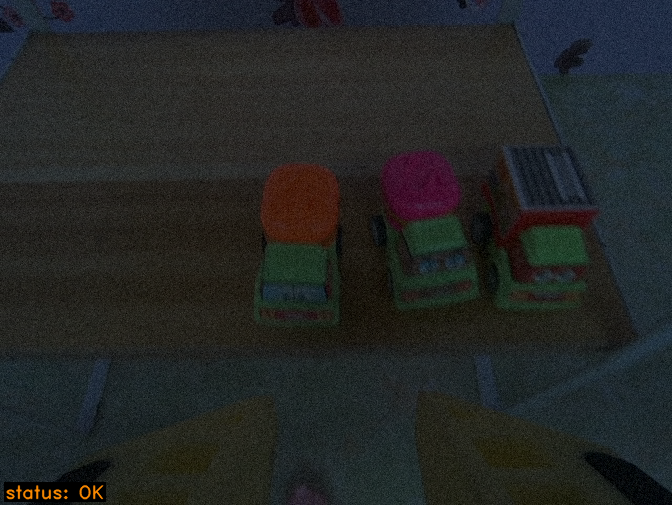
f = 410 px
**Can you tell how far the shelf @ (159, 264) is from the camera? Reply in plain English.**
About 16 centimetres.

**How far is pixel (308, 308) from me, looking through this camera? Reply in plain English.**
Depth: 14 centimetres.

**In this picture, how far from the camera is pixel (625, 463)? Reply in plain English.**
I'd estimate 6 centimetres.

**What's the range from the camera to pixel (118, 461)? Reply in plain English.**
Somewhere near 6 centimetres.

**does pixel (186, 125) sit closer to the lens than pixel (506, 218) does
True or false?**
False

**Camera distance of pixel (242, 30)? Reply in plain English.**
About 24 centimetres from the camera.

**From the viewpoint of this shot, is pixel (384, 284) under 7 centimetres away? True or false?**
False

